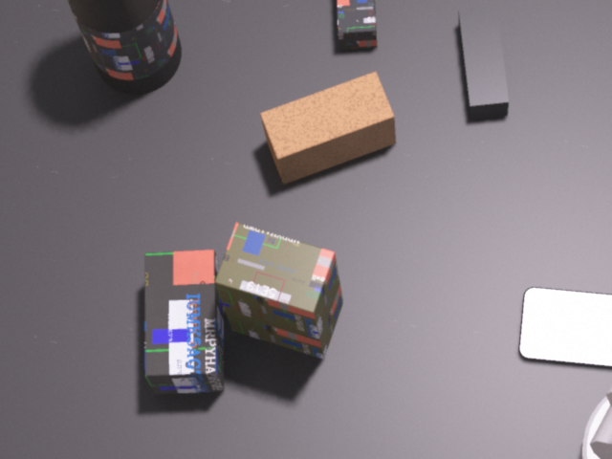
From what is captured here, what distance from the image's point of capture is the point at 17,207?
6.736 feet

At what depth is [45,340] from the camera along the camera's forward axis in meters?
2.010

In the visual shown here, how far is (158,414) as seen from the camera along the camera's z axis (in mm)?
1981

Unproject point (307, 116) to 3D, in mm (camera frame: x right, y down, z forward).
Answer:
(1, -107, 1982)

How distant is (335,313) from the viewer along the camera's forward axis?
1.965 metres

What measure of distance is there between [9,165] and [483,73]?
18.63 inches

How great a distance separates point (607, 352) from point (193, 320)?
0.388 meters

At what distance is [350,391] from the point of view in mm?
1976

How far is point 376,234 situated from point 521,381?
19.9 centimetres

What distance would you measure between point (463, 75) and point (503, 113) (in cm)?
5.8

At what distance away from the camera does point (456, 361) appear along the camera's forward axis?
1.978m

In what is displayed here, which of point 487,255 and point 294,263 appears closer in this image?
point 294,263

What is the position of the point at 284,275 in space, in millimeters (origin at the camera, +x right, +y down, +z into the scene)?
(-19, 41, 1841)

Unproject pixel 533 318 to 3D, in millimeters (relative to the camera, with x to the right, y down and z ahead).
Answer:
(214, 84, 1977)

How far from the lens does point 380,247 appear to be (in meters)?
2.017

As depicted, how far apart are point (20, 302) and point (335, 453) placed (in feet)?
1.111

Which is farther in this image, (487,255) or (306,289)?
(487,255)

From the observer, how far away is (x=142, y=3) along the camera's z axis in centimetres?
190.2

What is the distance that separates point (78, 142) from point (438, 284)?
0.382m

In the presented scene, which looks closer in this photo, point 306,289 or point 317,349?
point 306,289

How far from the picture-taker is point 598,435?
1735 millimetres
